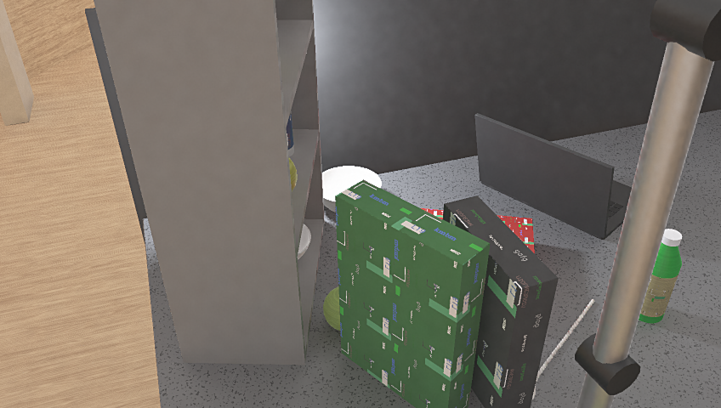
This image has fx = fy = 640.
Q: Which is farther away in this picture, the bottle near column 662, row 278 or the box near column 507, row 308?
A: The bottle
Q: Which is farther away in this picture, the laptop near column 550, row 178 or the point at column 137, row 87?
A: The laptop near column 550, row 178
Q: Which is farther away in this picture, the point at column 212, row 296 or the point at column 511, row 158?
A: The point at column 511, row 158
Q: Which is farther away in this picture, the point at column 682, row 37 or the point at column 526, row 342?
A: The point at column 526, row 342
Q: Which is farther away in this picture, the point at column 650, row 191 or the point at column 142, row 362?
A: The point at column 142, row 362
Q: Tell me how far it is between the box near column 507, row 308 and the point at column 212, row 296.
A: 17.0 inches
